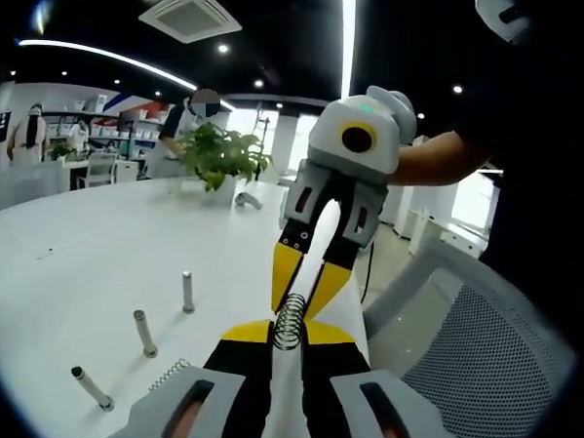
**Question:** So how far away from us is the spring at pixel (x=289, y=320) in this picture?
**Answer:** around 4.5 inches

**Question:** Estimate how far from the lens the spot at (x=397, y=145) is.
**Answer:** around 5.4 inches

**Question:** Compared with the spot at (x=237, y=92), is the spot at (x=234, y=69) farther from the camera? Reply YES or NO.
**Answer:** NO

**Question:** Is the camera closer to the spot at (x=258, y=140) than to the spot at (x=210, y=270)? Reply YES or NO.
**Answer:** NO

**Question:** How far is the spot at (x=266, y=179) beyond the spot at (x=189, y=295) as seen from the camera?
**Answer:** around 173.3 inches

**Question:** Next, the distance between the spot at (x=397, y=145) and the spot at (x=234, y=69).
**Answer:** around 184.1 inches

